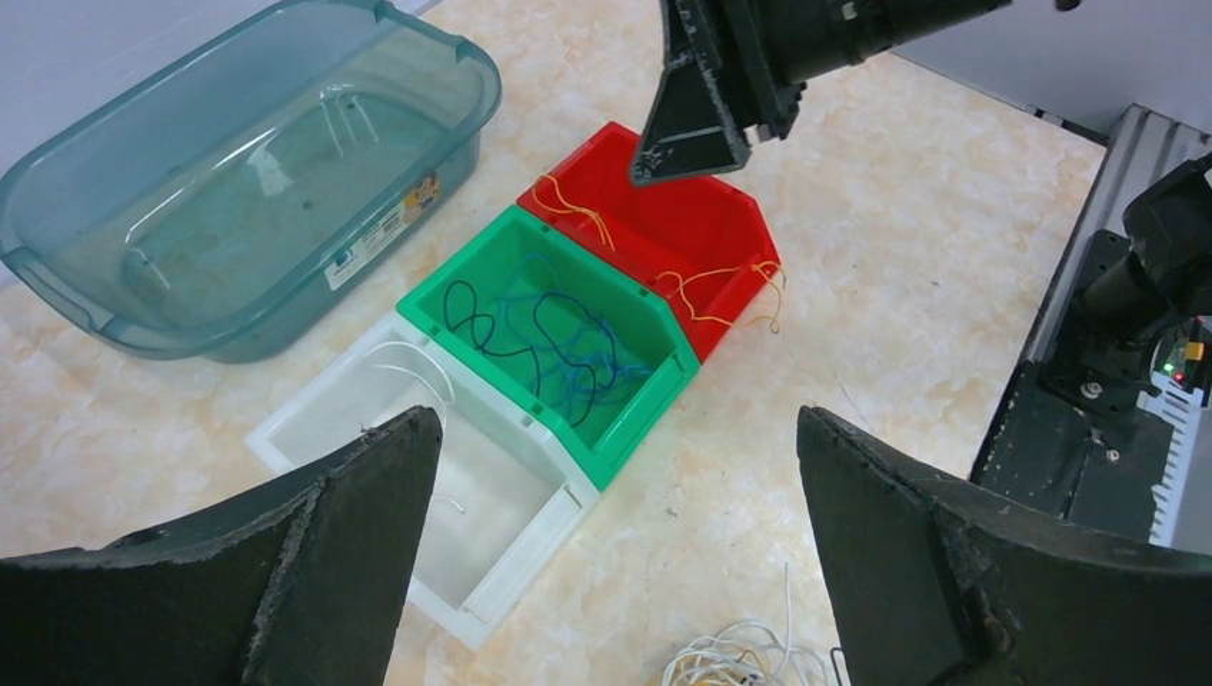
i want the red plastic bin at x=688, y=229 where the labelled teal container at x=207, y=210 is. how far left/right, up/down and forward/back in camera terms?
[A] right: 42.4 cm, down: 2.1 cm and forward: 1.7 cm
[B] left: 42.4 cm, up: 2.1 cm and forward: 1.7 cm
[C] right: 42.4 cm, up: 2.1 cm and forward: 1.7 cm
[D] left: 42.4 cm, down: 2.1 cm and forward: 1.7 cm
B
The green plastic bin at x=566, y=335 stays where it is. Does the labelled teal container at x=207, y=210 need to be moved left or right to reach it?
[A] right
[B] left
A
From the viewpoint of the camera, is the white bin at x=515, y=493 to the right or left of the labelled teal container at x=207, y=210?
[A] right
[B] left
A
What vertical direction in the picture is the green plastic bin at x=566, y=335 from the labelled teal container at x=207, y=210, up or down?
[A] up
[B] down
B
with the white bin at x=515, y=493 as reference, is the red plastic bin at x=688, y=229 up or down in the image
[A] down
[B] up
B
